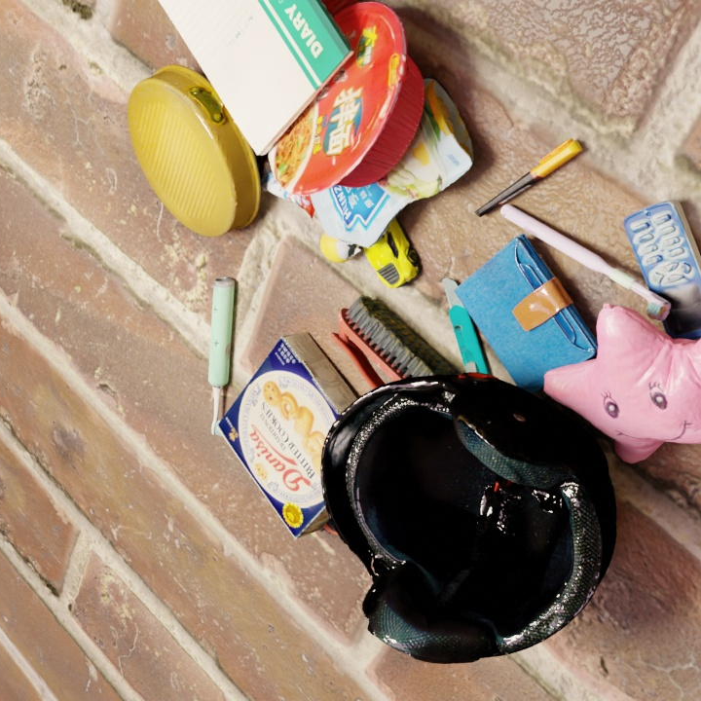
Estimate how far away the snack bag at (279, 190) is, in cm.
99.4
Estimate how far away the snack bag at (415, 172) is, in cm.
88.7
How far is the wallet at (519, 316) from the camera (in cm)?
84.8
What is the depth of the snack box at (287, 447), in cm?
106.4
